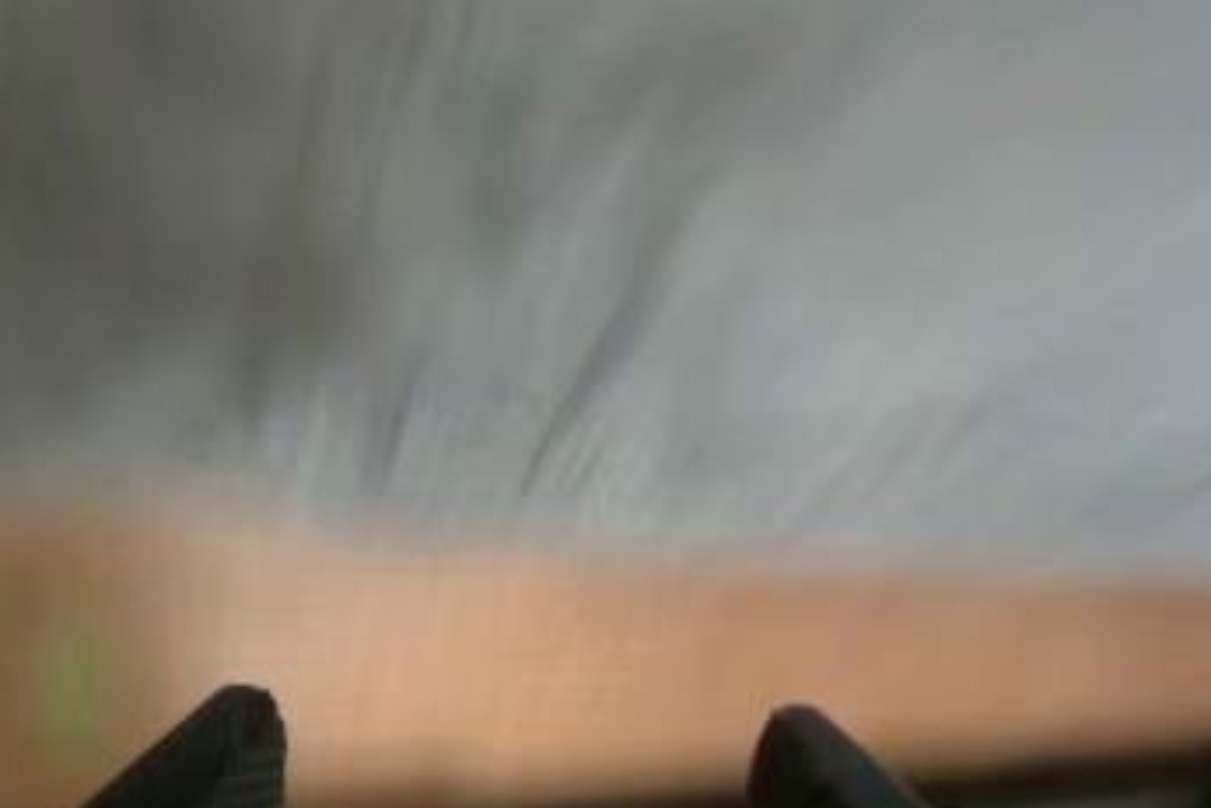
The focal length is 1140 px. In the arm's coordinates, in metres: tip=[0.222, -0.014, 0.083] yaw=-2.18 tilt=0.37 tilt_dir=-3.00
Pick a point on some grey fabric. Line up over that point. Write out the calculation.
Grey fabric: pixel (796, 134)
Where the gripper would land: (350, 147)
Gap right in the picture ≈ 0.072 m
Gap up in the picture ≈ -0.008 m
Picture right, in the arm's axes = (cos(yaw), sin(yaw)) = (cos(-2.18), sin(-2.18)) = (-0.572, -0.820)
Picture up, in the arm's axes = (-sin(yaw), cos(yaw)) = (0.820, -0.572)
Move = gap right × picture right + gap up × picture up = 0.072 × (-0.572, -0.820) + (-0.008) × (0.820, -0.572) = (-0.048, -0.054) m
Target = tip + move = (0.222, -0.014) + (-0.048, -0.054) = (0.174, -0.068) m
Distance to move = √((-0.048)² + (-0.054)²) = 0.072 m
Lined up to begin with (within 0.02 m)? 0.072 ≥ 0.02, so no
